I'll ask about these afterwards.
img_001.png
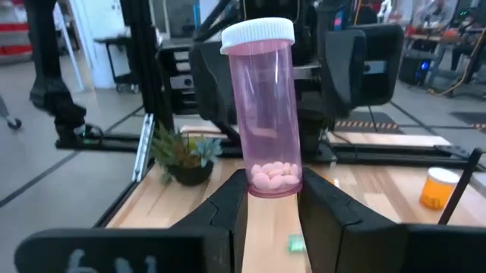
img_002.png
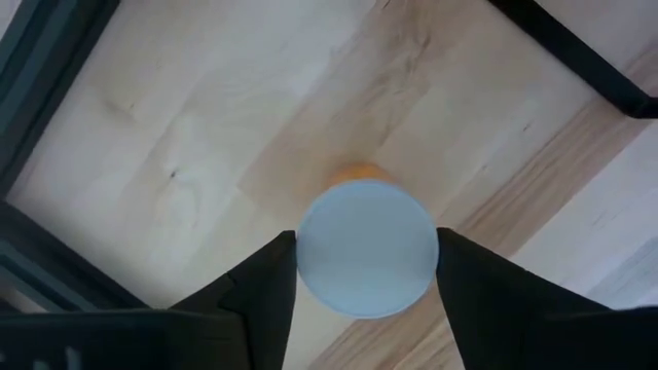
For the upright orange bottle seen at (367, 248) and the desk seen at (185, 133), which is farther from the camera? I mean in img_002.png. The desk.
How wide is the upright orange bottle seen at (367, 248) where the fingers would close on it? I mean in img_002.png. 4.6 cm.
